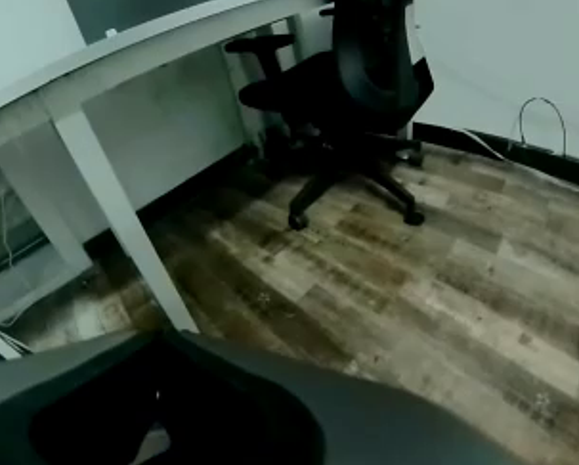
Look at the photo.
1. Which has more distance from the camera: the spot at column 136, row 289 or the spot at column 218, row 209?
(A) the spot at column 218, row 209
(B) the spot at column 136, row 289
(A) the spot at column 218, row 209
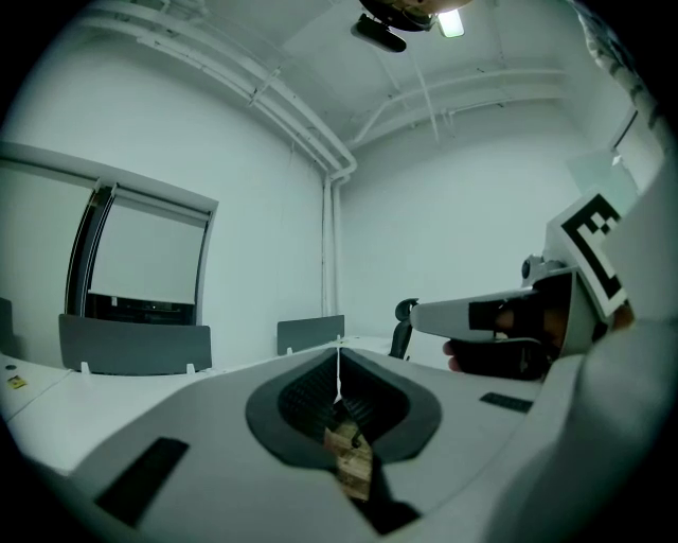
2. Which has more distance from the camera: the spot at column 260, row 159 or the spot at column 397, row 171?
(A) the spot at column 397, row 171
(B) the spot at column 260, row 159
(A) the spot at column 397, row 171
